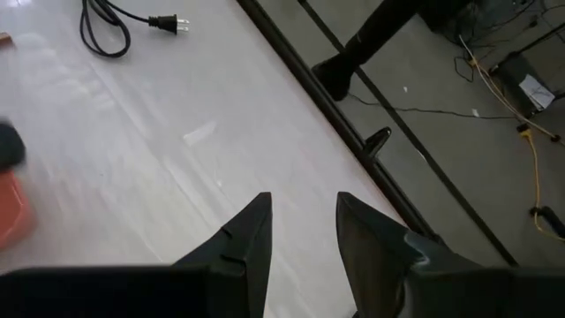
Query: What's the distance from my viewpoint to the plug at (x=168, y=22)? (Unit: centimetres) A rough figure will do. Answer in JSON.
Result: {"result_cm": 40}
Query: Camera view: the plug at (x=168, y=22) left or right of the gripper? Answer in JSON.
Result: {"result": "left"}
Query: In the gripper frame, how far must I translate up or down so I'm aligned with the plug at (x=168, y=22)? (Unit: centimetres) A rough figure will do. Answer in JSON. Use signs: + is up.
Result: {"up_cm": 9}
